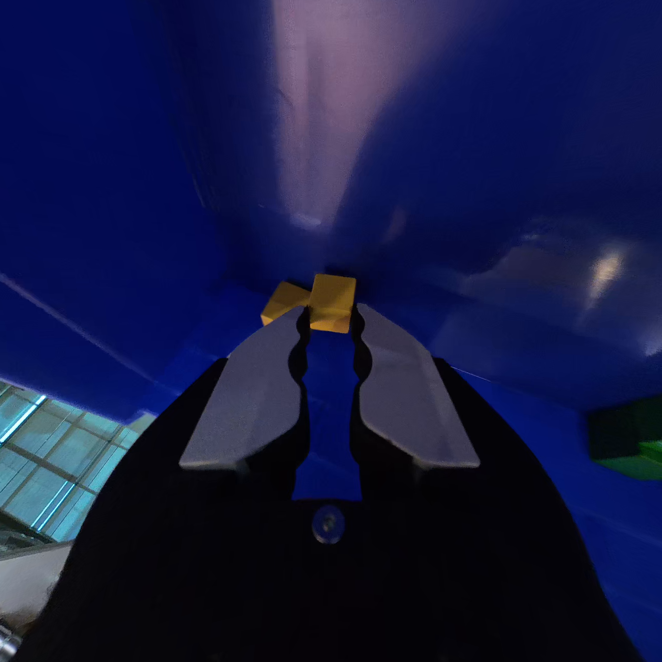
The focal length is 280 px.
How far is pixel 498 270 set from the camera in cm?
10.3

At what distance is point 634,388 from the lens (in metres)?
0.123

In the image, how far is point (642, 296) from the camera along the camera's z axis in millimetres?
90

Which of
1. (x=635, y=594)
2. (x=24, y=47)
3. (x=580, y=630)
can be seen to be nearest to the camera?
(x=580, y=630)

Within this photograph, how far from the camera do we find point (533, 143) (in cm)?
7.1

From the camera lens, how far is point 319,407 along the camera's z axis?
153mm

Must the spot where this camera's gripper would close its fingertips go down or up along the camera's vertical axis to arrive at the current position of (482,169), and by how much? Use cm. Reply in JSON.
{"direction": "up", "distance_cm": 3.6}

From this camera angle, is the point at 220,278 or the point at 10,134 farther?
the point at 220,278

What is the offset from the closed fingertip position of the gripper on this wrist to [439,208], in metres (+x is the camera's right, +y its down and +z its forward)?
(0.037, -0.031, -0.049)

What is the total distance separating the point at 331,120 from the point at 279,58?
2.0 centimetres

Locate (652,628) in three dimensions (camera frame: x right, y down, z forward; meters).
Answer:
(0.134, 0.124, 0.116)

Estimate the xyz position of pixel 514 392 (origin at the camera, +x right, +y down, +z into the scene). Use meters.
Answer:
(0.105, 0.036, 0.159)

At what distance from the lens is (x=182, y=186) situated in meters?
0.121

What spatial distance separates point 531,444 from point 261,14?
0.660 feet

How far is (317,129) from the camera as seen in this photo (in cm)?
8.8

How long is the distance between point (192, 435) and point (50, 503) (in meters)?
6.173

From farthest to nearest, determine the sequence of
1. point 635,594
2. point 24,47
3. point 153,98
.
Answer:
point 635,594 > point 153,98 > point 24,47

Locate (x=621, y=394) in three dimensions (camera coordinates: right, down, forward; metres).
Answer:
(0.135, 0.030, 0.130)

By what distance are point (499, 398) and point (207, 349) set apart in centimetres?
17.2

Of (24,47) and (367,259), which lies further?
(367,259)

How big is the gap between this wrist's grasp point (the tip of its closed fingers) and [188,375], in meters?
0.091

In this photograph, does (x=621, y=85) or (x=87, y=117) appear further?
(x=87, y=117)

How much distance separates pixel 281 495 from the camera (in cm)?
12.6

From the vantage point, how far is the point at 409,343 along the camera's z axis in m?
0.100

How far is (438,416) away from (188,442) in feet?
0.207

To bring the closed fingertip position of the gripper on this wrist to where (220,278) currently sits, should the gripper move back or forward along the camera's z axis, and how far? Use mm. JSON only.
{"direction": "forward", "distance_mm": 28}

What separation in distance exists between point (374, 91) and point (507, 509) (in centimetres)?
10.4
